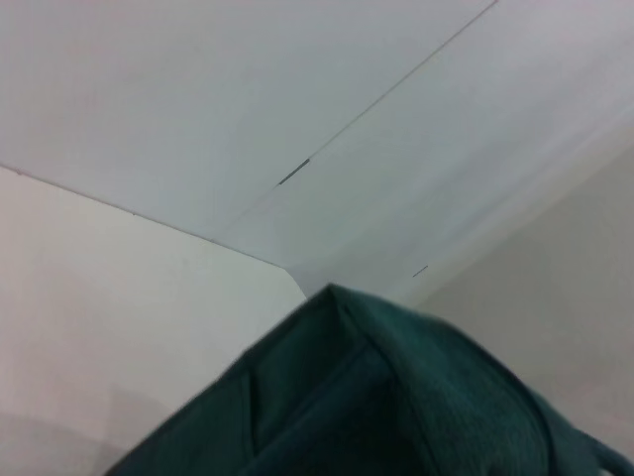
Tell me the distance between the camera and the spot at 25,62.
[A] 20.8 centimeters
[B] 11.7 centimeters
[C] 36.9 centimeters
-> C
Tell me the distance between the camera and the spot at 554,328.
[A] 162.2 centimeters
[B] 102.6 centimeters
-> A
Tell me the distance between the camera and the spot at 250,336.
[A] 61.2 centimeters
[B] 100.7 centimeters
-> A
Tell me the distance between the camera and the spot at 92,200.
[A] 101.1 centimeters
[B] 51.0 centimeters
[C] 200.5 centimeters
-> B
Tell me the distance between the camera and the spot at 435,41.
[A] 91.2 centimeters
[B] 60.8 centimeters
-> B
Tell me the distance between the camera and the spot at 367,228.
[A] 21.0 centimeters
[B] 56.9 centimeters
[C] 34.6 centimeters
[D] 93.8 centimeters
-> D
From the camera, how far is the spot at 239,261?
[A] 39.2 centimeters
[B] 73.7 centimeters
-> B
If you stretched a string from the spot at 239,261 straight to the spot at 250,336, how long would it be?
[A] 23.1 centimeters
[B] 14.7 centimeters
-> B
